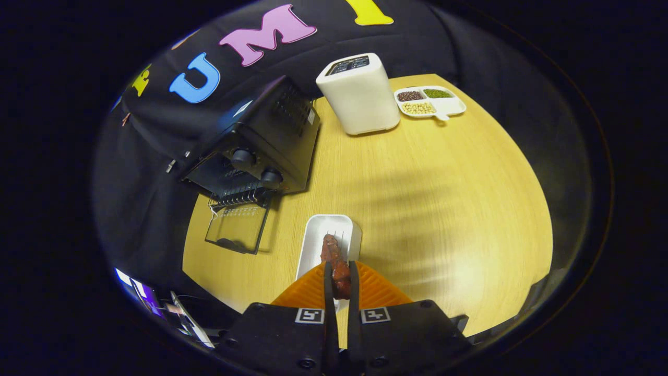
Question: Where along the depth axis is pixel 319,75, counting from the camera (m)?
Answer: About 0.240 metres

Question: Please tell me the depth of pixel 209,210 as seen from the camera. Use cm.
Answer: About 52.0 centimetres

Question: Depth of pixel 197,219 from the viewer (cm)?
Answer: About 56.3 centimetres

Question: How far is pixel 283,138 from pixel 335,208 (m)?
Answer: About 0.158 metres

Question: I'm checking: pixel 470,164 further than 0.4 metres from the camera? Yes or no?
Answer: No

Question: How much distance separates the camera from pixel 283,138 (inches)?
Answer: About 10.1 inches

